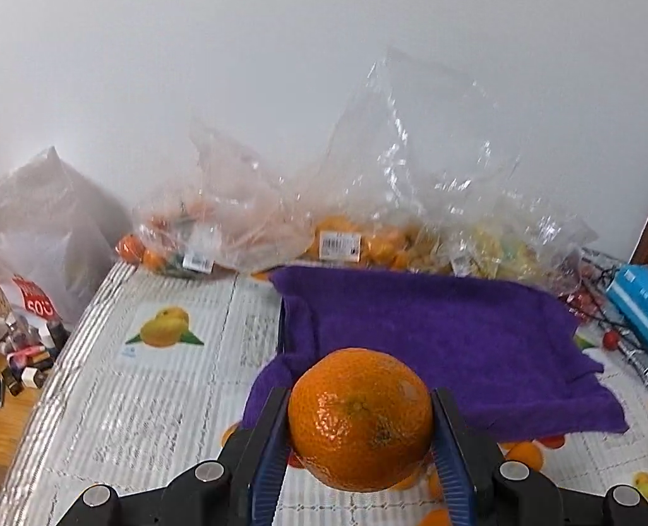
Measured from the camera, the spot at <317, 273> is 452 millimeters away.
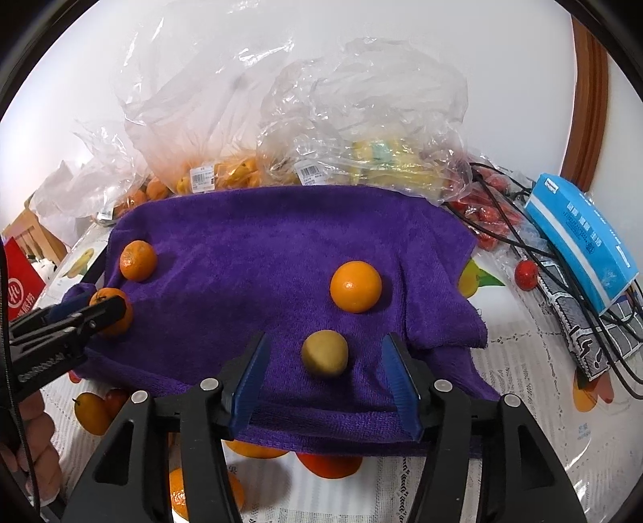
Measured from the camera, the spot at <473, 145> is 328 millimeters away.
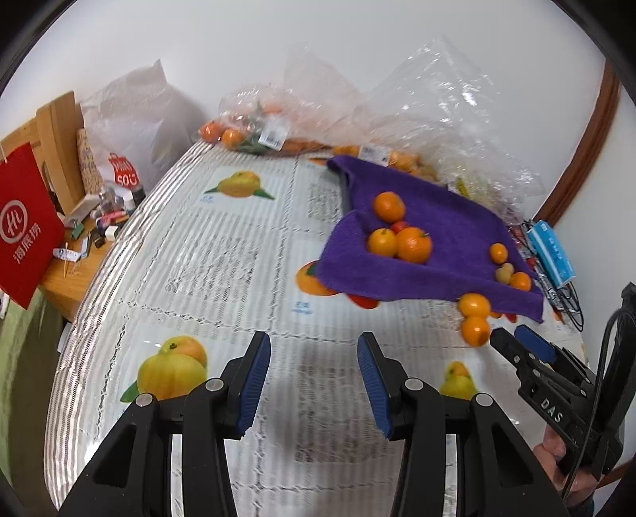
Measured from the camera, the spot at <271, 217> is 264 millimeters away.
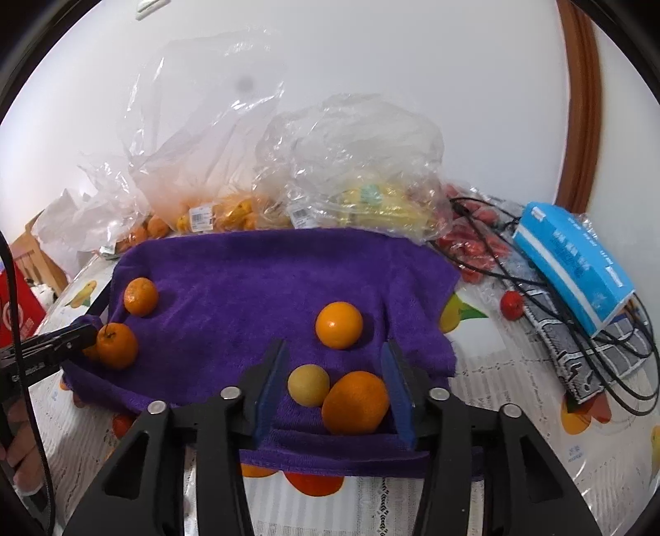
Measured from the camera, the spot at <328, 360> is 176 millimeters away.
